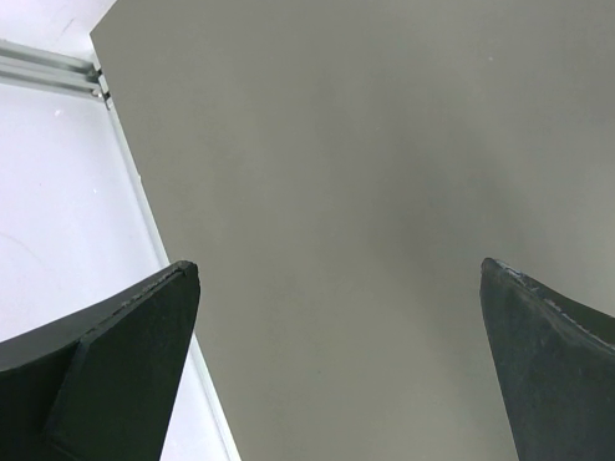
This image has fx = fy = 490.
Operator: Distance from camera: which is greater, the surface at x=310, y=342 or the surface at x=446, y=194?
Robot: the surface at x=310, y=342
